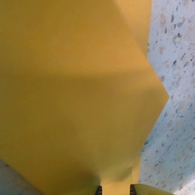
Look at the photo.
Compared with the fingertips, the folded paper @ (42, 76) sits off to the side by 18 millimeters to the left.
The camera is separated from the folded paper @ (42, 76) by 56 millimeters.
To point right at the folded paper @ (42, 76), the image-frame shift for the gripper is up.
